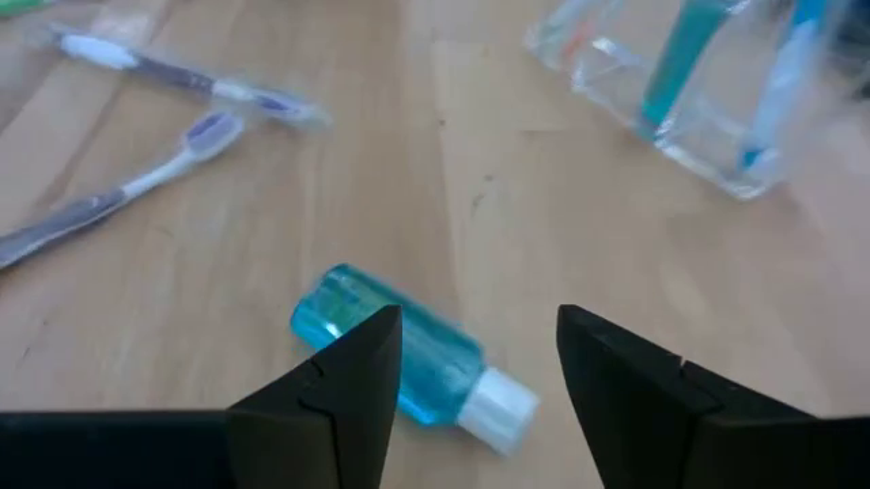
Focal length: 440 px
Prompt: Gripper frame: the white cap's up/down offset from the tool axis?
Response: 4.5 centimetres down

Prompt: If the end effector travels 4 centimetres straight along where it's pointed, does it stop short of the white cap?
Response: No

